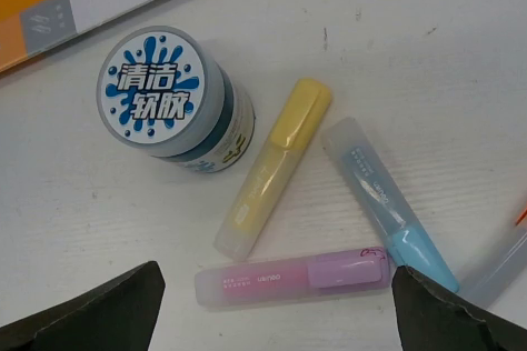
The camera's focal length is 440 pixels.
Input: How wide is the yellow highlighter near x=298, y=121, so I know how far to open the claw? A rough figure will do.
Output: 1 inch.
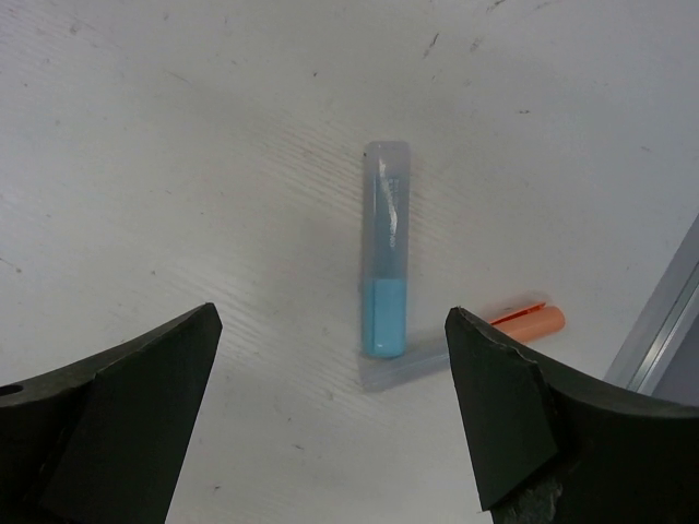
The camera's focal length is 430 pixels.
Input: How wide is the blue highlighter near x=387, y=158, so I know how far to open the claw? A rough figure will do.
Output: 1 inch.
